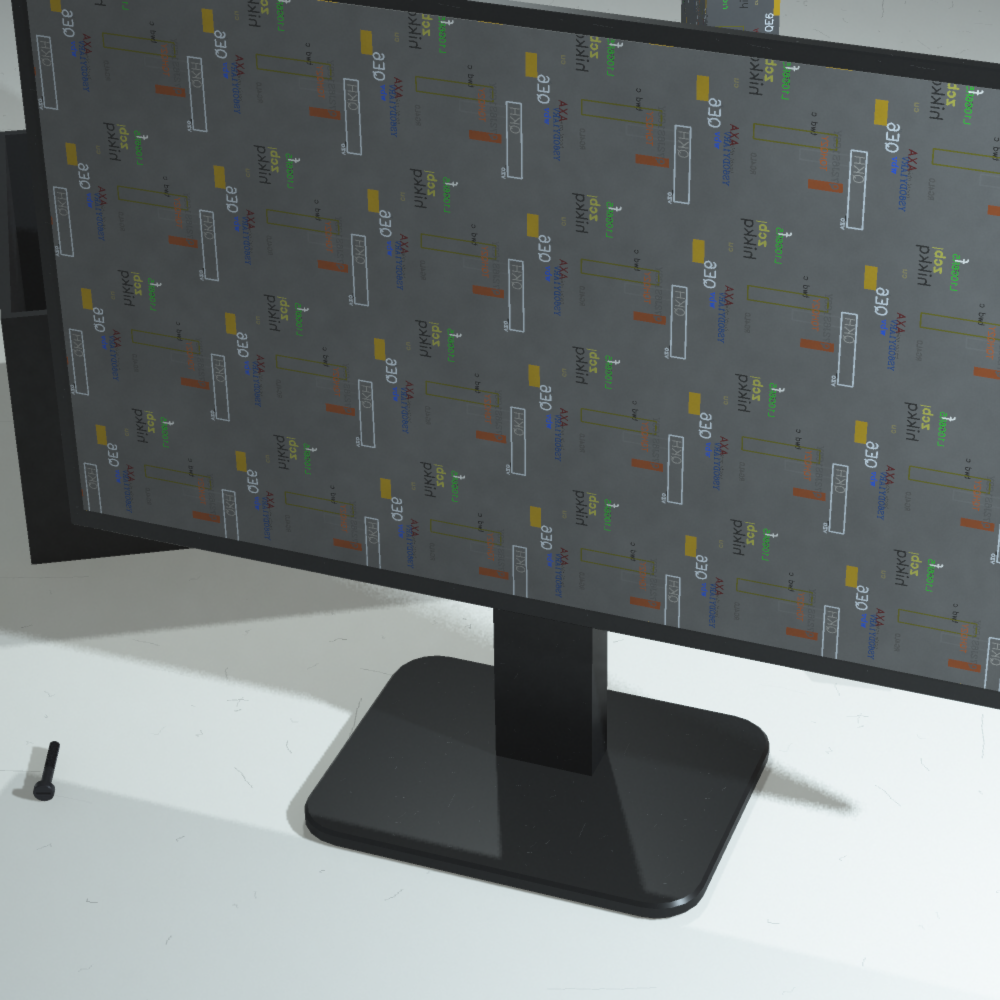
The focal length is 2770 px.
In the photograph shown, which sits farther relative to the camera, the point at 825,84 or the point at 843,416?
the point at 843,416

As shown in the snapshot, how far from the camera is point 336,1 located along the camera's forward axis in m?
1.289

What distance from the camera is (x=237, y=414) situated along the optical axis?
1434 mm

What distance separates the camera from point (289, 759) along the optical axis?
1520 millimetres

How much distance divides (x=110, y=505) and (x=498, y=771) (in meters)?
0.254

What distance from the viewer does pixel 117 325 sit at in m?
1.433

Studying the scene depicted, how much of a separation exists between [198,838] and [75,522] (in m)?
0.188

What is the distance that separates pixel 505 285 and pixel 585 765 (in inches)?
11.45

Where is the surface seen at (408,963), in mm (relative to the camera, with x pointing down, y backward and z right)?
(230, -1379, -45)

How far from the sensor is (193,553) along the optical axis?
5.564 ft

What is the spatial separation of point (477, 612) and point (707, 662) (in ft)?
0.468

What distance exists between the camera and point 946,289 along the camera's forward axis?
49.29 inches

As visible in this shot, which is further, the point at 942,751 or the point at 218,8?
the point at 942,751

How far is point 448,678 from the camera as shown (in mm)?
1565

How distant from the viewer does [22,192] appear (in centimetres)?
183.3

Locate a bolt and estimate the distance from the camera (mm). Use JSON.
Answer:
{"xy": [45, 784], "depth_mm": 1487}

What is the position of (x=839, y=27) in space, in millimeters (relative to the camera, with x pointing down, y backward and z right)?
(-405, -2376, 291)

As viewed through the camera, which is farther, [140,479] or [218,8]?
[140,479]
